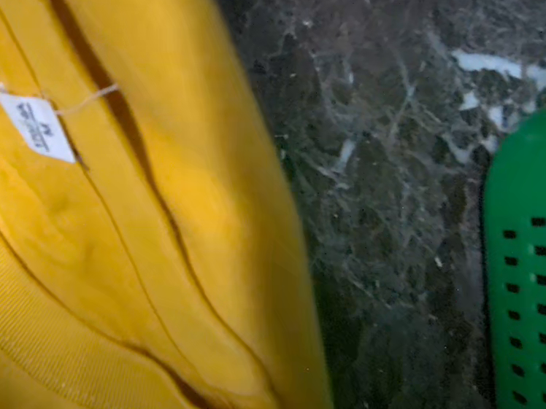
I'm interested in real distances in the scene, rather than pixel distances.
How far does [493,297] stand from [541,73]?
0.08 meters

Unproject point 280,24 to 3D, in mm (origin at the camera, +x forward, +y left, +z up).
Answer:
(173, -2, 57)

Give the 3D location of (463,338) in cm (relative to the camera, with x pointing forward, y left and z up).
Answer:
(19.5, -5.7, -3.9)

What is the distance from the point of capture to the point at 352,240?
0.18m

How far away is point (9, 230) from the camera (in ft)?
0.40

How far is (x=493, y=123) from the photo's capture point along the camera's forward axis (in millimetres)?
202

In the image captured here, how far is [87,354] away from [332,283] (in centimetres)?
8.2

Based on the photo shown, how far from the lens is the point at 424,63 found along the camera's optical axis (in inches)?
7.60

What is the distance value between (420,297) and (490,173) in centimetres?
4.4

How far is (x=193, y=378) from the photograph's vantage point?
145 mm

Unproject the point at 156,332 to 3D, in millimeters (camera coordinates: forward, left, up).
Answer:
(141, 33, -34)

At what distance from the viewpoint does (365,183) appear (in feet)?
0.60

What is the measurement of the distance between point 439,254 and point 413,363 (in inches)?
1.34

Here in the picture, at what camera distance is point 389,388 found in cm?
18.4

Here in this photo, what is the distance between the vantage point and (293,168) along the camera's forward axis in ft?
0.57

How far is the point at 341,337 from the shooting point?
179 mm
